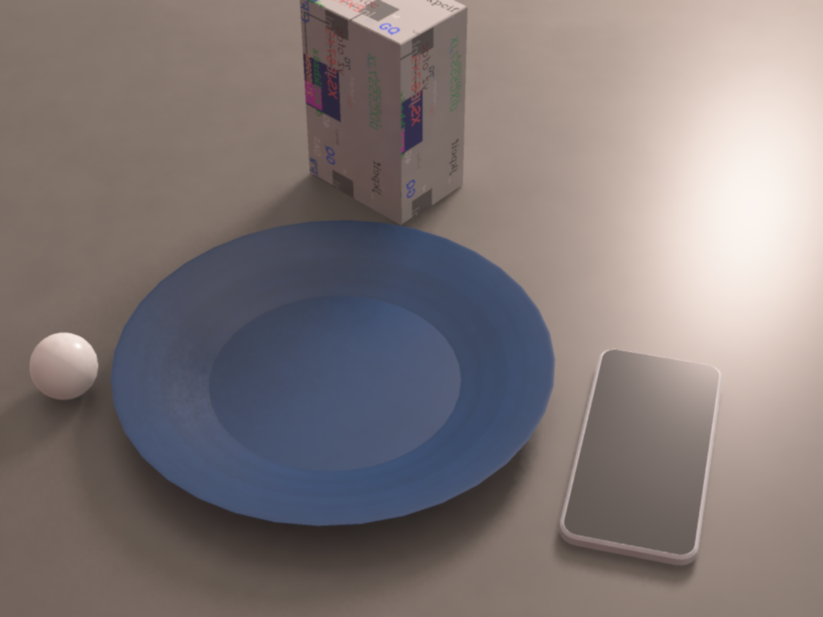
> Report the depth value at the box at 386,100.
96.2 cm
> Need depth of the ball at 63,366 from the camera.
86.7 cm
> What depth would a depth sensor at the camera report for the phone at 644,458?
84.6 cm
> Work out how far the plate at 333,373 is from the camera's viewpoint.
90.5 cm
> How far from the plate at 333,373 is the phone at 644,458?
19.5 cm
